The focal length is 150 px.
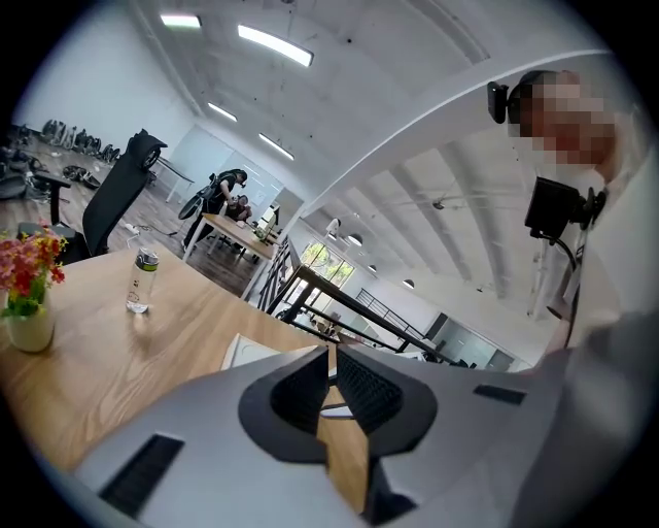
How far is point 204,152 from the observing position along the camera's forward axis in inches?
136.24

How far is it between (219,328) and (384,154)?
62.01 inches

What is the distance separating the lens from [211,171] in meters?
3.73

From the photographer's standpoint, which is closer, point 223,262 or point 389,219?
point 223,262

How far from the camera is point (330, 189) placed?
2554mm

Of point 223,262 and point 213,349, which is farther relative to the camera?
point 223,262

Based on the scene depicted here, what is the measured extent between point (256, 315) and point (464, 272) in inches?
241.07

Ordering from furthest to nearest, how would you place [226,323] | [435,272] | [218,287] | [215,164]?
[435,272] → [215,164] → [218,287] → [226,323]

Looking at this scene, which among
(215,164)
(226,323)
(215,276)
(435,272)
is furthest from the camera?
(435,272)

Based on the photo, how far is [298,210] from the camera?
5.32 m

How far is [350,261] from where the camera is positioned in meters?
6.99

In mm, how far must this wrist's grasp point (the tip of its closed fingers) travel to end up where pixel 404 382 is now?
57

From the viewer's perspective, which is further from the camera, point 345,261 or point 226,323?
point 345,261

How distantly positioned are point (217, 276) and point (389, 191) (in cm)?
433.6

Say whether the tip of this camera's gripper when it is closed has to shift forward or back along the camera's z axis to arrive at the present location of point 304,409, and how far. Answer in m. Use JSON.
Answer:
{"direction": "back", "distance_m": 0.039}

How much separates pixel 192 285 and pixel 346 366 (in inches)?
27.98

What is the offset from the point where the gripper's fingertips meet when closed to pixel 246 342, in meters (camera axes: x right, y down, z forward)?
(-0.256, 0.167, 0.282)

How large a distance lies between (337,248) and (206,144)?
6322 millimetres

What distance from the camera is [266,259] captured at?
185.1 cm

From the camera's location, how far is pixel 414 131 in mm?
746

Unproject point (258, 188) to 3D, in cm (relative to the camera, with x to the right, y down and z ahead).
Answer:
(-240.6, -258.8, 452.6)

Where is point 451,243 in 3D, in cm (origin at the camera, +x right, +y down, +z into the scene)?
(348.8, -67.2, 388.0)

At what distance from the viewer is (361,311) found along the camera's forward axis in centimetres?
133.0

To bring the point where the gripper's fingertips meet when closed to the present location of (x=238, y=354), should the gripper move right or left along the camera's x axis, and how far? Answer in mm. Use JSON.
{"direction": "left", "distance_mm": 251}

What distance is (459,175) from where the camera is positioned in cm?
193.7

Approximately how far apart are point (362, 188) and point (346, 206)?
1.52 m

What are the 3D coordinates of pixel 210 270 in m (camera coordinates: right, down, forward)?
(-1.853, 0.059, 2.021)
